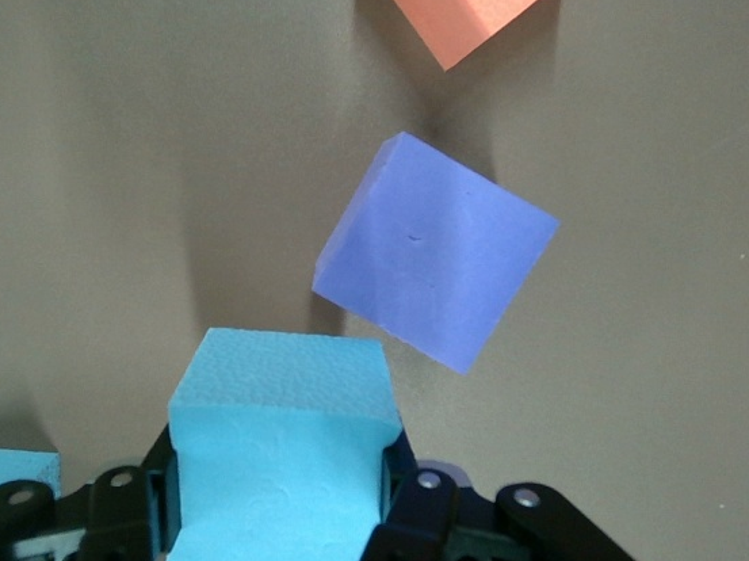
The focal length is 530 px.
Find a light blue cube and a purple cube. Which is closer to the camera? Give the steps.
Light blue cube: at (282, 451), depth ≈ 13.1 cm
Purple cube: at (435, 251), depth ≈ 17.2 cm
Depths: 13.1 < 17.2
Closer to the camera: light blue cube
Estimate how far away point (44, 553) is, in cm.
10.3
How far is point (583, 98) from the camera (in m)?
0.221
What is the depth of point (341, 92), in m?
0.222
